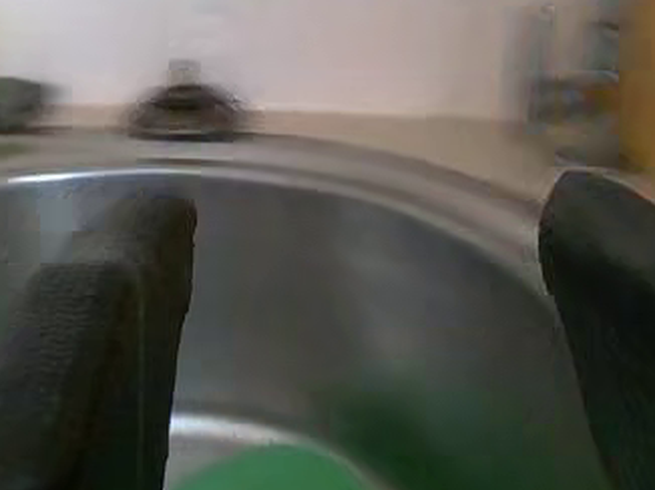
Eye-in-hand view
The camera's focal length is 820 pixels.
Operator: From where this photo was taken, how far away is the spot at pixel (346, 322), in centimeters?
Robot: 44.8
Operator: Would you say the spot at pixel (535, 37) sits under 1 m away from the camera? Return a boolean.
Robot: True
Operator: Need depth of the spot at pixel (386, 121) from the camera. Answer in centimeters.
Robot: 52.3
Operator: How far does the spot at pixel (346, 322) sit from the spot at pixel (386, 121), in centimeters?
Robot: 14.6
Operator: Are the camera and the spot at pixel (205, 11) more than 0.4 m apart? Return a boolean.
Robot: True
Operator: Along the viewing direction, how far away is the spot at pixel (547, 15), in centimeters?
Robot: 50.5
